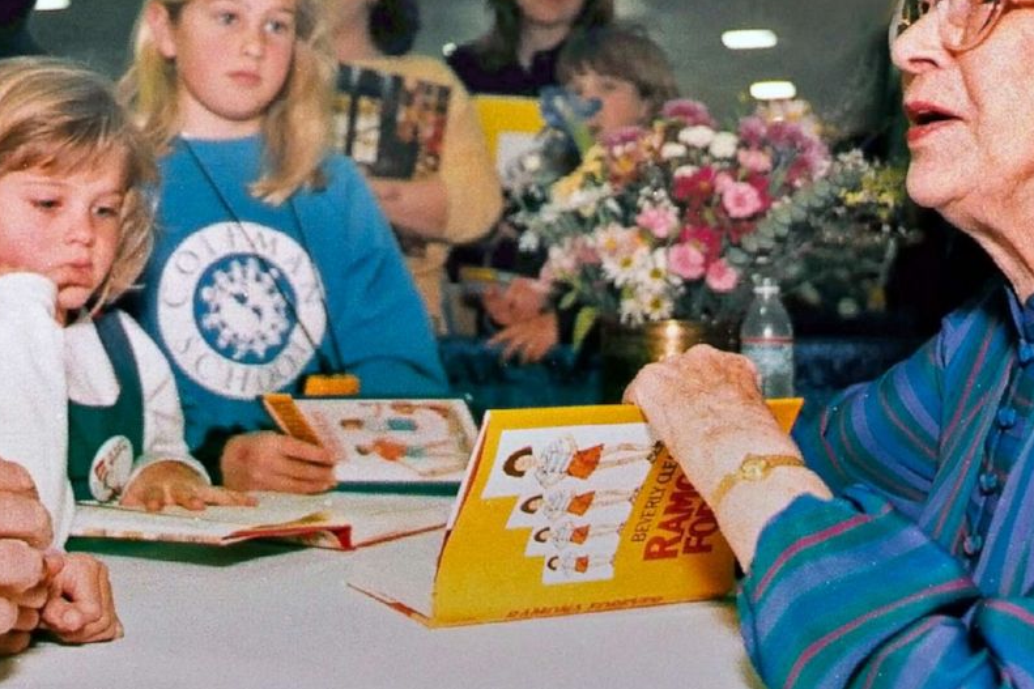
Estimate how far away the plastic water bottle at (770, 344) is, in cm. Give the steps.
Endpoints: (767, 277), (766, 397)
Actual size ≈ 19.5 cm
Apparent size = √((767 − 766)² + (397 − 277)²) = 120 px
Focal length ≈ 1420 px
Depth = focal length × actual size / apparent size = 1420 × 19.5 / 120 = 230.8 cm
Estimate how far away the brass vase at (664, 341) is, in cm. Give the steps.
Endpoints: (600, 353), (734, 349)
Actual size ≈ 21.3 cm
Apparent size = √((734 − 600)² + (353 − 349)²) = 134 px
Depth = focal length × actual size / apparent size = 1420 × 21.3 / 134 = 225.7 cm
